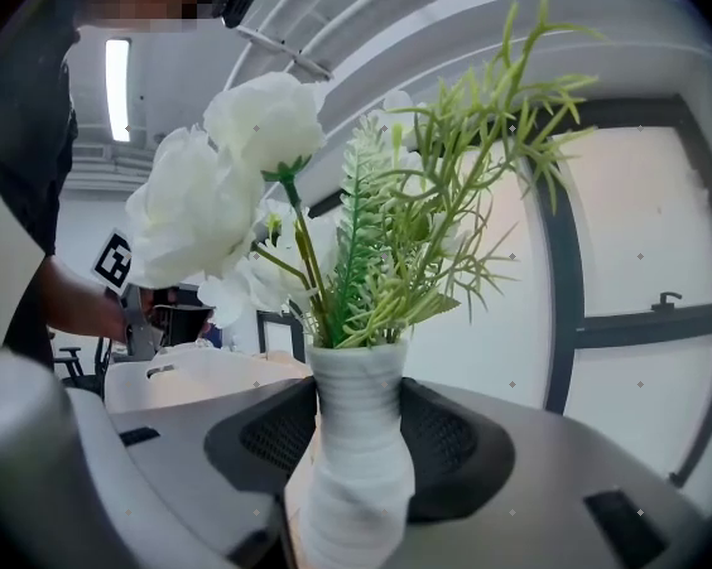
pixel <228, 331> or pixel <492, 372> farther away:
pixel <228, 331>
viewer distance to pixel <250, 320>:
2.03 metres
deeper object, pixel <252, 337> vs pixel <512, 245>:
pixel <252, 337>
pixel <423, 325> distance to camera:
0.86 metres
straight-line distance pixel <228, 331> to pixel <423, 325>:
2.35 metres
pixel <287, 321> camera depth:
1.66 metres
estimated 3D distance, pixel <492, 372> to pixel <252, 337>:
2.26 metres
